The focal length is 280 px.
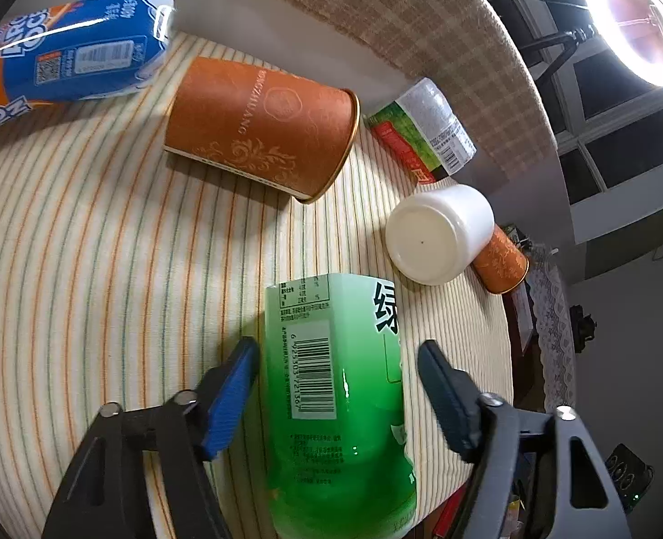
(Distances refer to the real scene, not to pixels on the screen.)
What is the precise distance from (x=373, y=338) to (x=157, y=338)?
0.303 ft

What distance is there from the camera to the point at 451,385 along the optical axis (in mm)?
80

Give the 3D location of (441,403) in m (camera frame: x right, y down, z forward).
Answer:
(0.038, 0.046, 0.084)

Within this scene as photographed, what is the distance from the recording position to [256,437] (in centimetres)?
11.6

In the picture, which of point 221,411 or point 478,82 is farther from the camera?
point 478,82

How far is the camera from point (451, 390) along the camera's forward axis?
0.079 metres

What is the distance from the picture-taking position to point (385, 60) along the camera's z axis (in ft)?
0.744

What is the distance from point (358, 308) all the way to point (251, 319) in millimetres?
60

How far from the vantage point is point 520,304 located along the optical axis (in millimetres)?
811

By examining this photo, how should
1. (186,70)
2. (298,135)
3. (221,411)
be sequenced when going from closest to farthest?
(221,411)
(298,135)
(186,70)

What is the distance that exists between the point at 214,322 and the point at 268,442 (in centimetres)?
6.6

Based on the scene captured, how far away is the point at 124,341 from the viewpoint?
0.092m

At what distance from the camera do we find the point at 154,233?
0.373ft

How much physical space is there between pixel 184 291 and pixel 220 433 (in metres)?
0.072

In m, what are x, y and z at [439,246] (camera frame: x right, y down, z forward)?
(0.076, -0.016, 0.186)

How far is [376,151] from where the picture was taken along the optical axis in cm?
26.6

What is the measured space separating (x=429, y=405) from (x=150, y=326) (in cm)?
21.0

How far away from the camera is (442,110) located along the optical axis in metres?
0.225

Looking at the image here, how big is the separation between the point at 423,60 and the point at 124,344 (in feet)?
1.117

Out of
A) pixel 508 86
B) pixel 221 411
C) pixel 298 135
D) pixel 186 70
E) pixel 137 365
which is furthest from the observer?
pixel 508 86

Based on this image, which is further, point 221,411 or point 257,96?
point 257,96

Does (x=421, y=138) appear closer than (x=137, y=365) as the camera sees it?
No

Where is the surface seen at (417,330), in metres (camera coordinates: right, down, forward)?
(0.072, 0.051, 0.221)
